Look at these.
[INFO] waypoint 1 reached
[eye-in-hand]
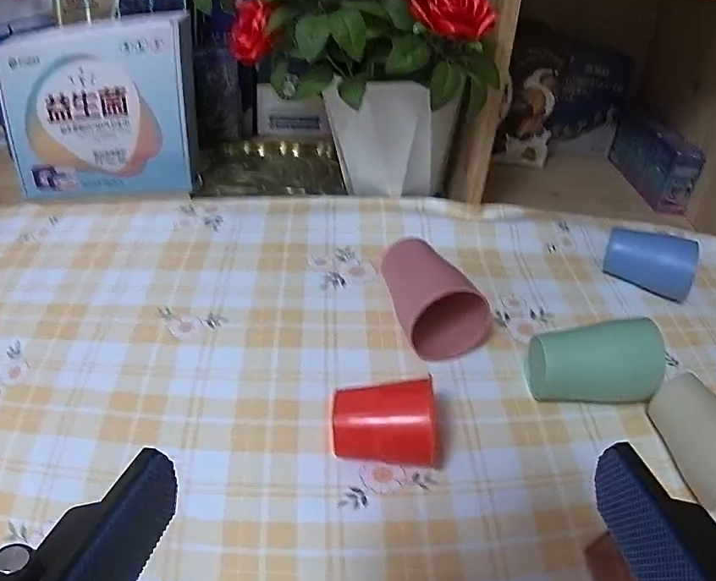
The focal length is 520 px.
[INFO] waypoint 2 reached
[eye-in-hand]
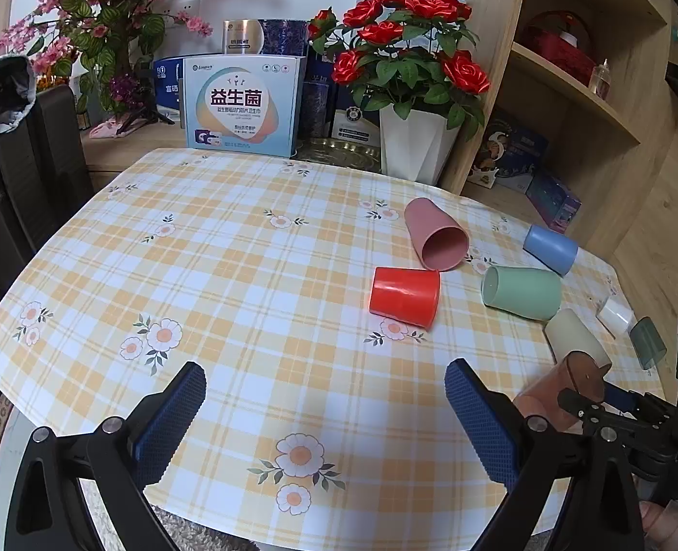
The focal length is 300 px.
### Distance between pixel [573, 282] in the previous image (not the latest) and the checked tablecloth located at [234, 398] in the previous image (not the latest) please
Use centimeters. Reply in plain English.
In the real scene, pixel [573, 282] in the previous image (not the latest) and the checked tablecloth located at [234, 398] in the previous image (not the latest) are separated by 37.5 centimeters, point to point.

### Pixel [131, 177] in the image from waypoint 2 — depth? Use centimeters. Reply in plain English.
Pixel [131, 177] in the image from waypoint 2 appears at a camera distance of 45.5 centimeters.

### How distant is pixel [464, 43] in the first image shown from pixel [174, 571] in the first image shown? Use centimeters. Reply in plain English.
From pixel [174, 571] in the first image shown to pixel [464, 43] in the first image shown it is 50.8 centimeters.

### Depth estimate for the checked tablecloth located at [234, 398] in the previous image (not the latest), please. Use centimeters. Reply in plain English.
Along the camera's viewing axis, the checked tablecloth located at [234, 398] in the previous image (not the latest) is 39.4 centimeters out.

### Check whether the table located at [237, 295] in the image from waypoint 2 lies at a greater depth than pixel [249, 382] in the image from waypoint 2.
yes

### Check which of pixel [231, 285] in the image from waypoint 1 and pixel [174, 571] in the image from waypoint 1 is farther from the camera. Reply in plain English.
Between pixel [174, 571] in the image from waypoint 1 and pixel [231, 285] in the image from waypoint 1, the one that lies farther from the camera is pixel [231, 285] in the image from waypoint 1.

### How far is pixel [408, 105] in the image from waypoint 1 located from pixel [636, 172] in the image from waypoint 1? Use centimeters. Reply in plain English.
As the crow flies, pixel [408, 105] in the image from waypoint 1 to pixel [636, 172] in the image from waypoint 1 is 50.4 centimeters.

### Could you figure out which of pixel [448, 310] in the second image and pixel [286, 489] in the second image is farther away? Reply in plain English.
Comparing pixel [448, 310] in the second image with pixel [286, 489] in the second image, the object at greater depth is pixel [448, 310] in the second image.

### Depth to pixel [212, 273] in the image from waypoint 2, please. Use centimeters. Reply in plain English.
The z-distance from the camera to pixel [212, 273] in the image from waypoint 2 is 32.6 centimeters.

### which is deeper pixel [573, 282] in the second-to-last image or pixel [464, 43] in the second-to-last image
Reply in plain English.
Of the two, pixel [573, 282] in the second-to-last image and pixel [464, 43] in the second-to-last image, the farther is pixel [573, 282] in the second-to-last image.

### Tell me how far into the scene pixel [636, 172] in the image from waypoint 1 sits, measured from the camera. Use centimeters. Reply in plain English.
From the lens, pixel [636, 172] in the image from waypoint 1 is about 79.5 centimeters away.

